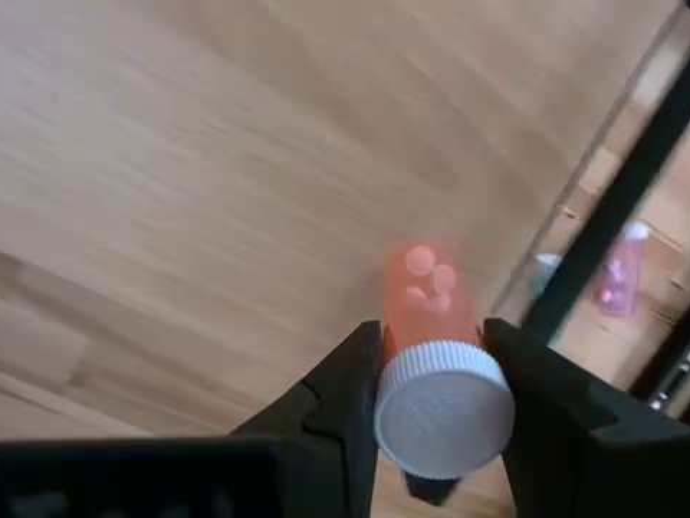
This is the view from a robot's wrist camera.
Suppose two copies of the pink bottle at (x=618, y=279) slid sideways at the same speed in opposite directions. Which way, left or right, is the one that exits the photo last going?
left
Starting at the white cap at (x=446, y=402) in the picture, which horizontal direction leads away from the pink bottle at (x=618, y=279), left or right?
left
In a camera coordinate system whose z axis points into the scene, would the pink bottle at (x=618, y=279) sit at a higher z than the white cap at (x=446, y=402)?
yes
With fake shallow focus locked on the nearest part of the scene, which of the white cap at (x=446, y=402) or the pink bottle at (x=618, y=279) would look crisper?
the white cap
